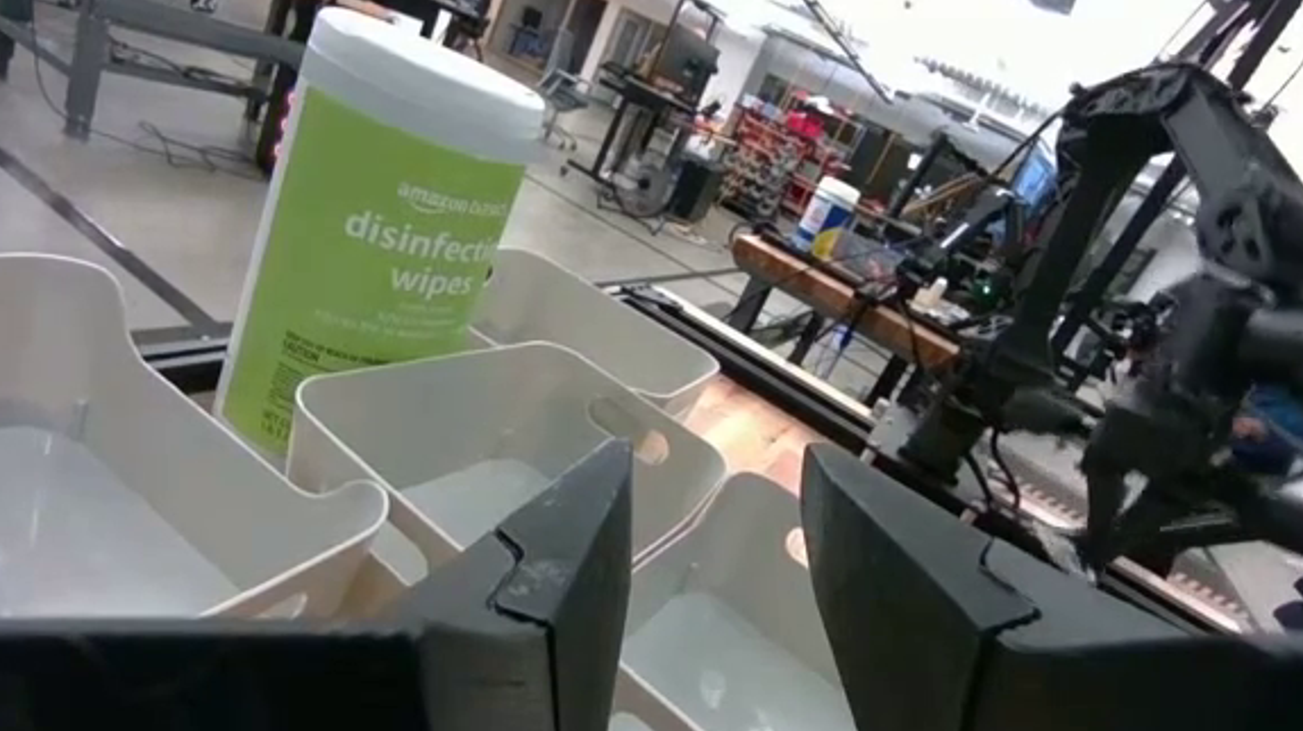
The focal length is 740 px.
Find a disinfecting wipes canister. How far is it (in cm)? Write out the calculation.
Pixel: (407, 150)
Opposite edges: (265, 217), (480, 288)
Apparent size = sqrt((480 - 265)^2 + (288 - 217)^2) = 226 px
Physical size: about 9.8 cm
Depth = focal length * physical size / apparent size = 740 * 9.8 / 226 = 32.1 cm
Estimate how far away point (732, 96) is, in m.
4.980
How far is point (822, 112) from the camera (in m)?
4.818
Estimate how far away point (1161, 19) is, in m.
4.141
